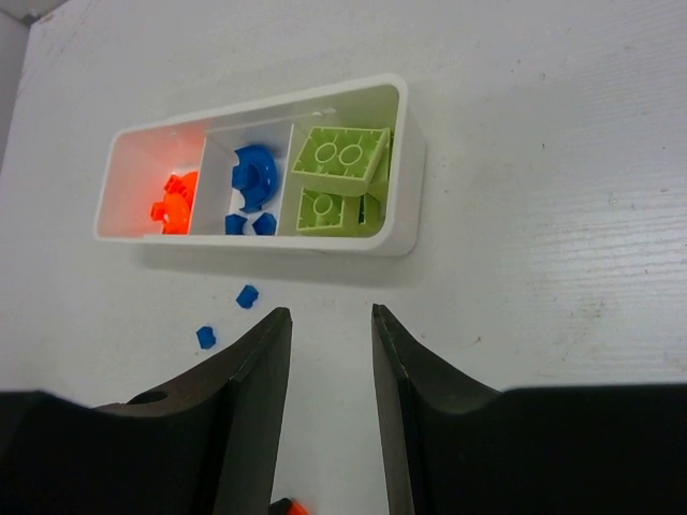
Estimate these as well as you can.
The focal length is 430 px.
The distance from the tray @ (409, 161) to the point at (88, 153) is 44 cm.
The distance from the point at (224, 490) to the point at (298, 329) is 24 cm.
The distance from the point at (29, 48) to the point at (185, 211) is 54 cm.
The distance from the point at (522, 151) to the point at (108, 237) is 31 cm.
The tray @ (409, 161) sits 24 cm from the camera.
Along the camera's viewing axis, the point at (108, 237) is 34 cm out.
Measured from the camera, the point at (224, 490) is 7 cm away.
